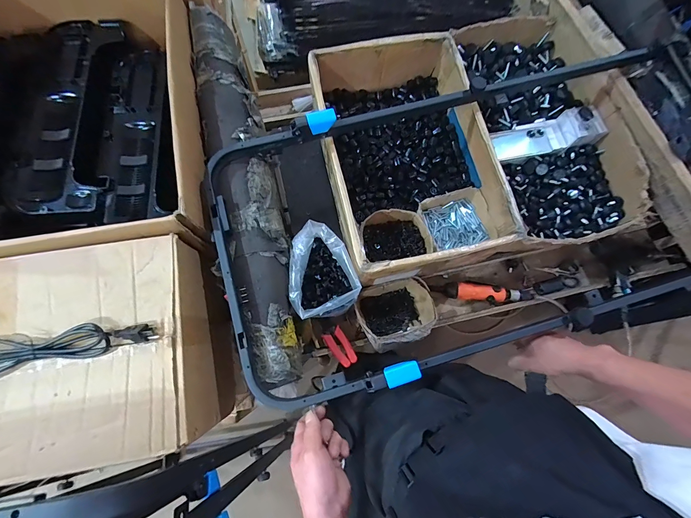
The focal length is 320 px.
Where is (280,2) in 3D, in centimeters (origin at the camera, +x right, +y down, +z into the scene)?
(-25.6, -100.5, 125.9)

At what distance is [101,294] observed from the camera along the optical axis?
52.5 centimetres

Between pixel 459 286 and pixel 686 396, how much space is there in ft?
1.439

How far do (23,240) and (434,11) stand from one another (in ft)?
6.566

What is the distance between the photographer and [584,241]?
678 millimetres

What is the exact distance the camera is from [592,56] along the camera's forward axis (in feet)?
2.692

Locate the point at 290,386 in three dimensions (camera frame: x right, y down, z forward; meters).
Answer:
(-0.099, 0.229, 0.578)

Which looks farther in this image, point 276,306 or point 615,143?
point 615,143

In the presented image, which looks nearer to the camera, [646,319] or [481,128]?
[481,128]

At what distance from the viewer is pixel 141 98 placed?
730 mm

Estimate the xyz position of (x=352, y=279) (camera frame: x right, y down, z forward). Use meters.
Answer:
(0.014, 0.040, 0.632)

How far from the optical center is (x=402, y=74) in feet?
2.774

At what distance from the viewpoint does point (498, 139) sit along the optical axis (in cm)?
82.6

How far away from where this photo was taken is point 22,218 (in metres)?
0.575

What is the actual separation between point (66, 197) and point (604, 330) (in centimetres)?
180.8

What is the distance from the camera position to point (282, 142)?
0.626m

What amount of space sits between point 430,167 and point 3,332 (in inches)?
34.86

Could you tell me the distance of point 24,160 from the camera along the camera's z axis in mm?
630

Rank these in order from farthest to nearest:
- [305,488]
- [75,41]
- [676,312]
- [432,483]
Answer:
[676,312] > [75,41] > [305,488] > [432,483]

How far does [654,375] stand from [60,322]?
0.881 metres

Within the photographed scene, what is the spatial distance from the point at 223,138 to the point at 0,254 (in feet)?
1.345

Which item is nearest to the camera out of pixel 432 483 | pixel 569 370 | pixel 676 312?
pixel 432 483

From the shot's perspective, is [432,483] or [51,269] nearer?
[432,483]
